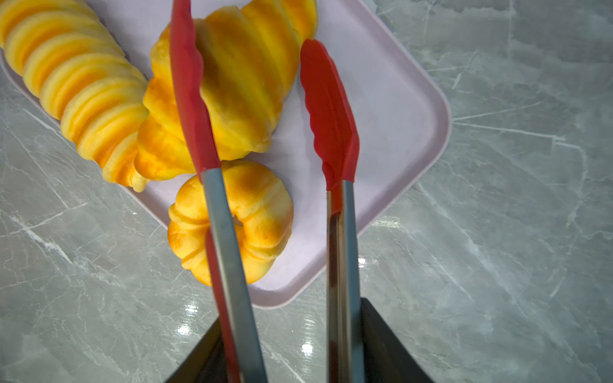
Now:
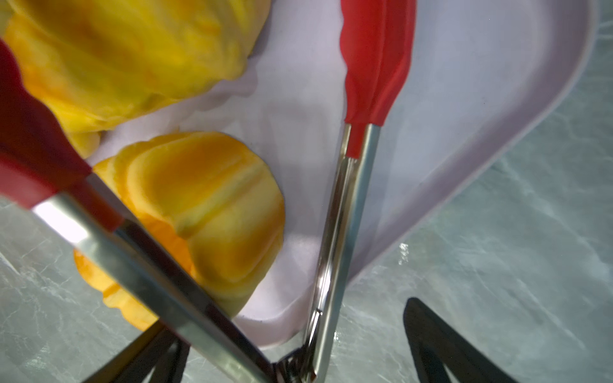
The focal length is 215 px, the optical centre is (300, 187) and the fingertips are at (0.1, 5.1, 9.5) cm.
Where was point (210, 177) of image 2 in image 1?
[259, 187]
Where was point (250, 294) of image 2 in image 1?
[272, 261]
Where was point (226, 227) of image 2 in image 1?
[268, 216]
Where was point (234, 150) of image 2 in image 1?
[267, 174]
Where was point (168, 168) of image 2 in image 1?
[241, 180]
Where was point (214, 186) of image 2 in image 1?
[262, 193]
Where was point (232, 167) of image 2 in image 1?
[268, 183]
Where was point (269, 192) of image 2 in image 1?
[286, 199]
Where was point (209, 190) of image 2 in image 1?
[260, 195]
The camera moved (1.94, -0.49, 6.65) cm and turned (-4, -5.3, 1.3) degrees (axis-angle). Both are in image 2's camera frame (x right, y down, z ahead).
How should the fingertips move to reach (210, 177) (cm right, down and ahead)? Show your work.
Same point in image 1: (259, 187)
Lens distortion: small
Corrected for the turn = (259, 187) rotated by (4, 5.3, -1.3) degrees = (279, 173)
Shift in x = 279 - 210 = 69 px
Pixels from centre = 279 - 300 = -21 px
Depth = (focal length · move right - pixels from centre · move ahead) / shift = (215 · 1.94 - (-21) · 6.65) / 69 = (417.1 - (-139.65)) / 69 = 556.75 / 69 = 8.1 cm
Right of the camera = (x - centre x) · depth / focal length = (210 - 300) · 8.1 / 215 = -3.4 cm
Down from the camera = (y - centre y) · depth / focal length = (177 - 187) · 8.1 / 215 = -0.4 cm
Offset = (right, down, depth) - fingertips = (-3.4, -0.4, 8.1) - (0.1, 5.1, 9.5) = (-3.5, -5.5, -1.4) cm
Would the fingertips close on that exact spot? no
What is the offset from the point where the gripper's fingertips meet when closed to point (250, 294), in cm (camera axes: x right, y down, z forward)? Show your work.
Same point in image 1: (272, 261)
Lens distortion: small
Corrected for the turn = (272, 261) rotated by (4, 5.3, -1.3) degrees = (294, 244)
Shift in y = 244 - 294 = -50 px
Pixels from centre = 244 - 187 = 57 px
Depth = (focal length · move down - pixels from centre · move ahead) / shift = (215 · (-0.49) - 57 · 6.65) / (-50) = (-105.35 - 379.05) / (-50) = -484.4 / (-50) = 9.7 cm
Right of the camera ≈ -2.2 cm
Down from the camera ≈ 4.5 cm
Offset = (right, down, depth) - fingertips = (-2.2, 4.5, 9.7) - (0.1, 5.1, 9.5) = (-2.3, -0.6, 0.2) cm
Would the fingertips close on that exact spot? maybe
